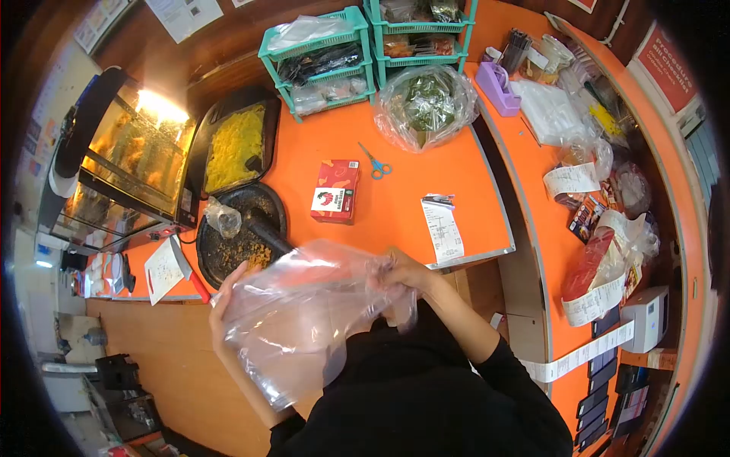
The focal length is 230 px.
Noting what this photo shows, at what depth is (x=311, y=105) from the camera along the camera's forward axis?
66.1 cm

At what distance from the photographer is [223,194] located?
2.169 feet

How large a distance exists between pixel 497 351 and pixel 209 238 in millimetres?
835

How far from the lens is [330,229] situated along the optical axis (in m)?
0.667

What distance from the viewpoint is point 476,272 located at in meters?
1.394

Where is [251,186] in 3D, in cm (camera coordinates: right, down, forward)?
(-37.0, -15.8, 65.5)

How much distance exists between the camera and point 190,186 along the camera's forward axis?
0.657 metres

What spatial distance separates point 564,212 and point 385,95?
64.4 centimetres

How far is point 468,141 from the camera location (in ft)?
2.196

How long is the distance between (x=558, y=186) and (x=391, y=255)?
1.685 feet

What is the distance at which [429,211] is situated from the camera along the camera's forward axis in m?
0.634

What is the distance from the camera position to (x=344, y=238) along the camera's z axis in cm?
66.6

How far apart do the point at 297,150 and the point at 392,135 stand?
13.39 inches

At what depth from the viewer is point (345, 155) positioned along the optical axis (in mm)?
700

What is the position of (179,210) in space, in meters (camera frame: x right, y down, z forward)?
(-0.665, -0.091, 0.616)

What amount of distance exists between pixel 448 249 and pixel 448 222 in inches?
3.01

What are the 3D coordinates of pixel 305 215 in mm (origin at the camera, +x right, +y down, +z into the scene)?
(-190, -64, 678)

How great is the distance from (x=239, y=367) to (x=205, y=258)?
1.526 feet
